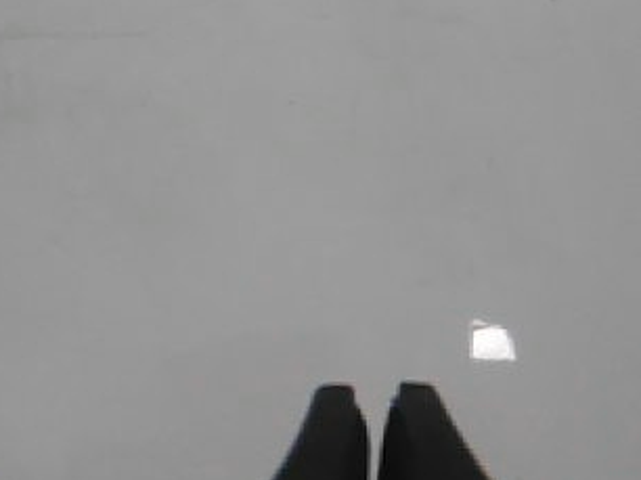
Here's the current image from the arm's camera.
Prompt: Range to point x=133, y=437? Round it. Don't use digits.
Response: twenty centimetres

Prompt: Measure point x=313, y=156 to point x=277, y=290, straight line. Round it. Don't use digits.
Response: three centimetres

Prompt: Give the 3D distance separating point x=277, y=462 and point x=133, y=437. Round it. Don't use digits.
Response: three centimetres

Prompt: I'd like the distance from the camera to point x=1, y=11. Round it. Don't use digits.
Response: twenty-one centimetres

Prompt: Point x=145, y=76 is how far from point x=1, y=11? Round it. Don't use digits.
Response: three centimetres

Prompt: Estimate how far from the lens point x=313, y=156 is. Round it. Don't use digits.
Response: twenty centimetres

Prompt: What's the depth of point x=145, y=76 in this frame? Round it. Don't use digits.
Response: twenty-one centimetres

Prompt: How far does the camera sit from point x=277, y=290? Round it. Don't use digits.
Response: twenty centimetres

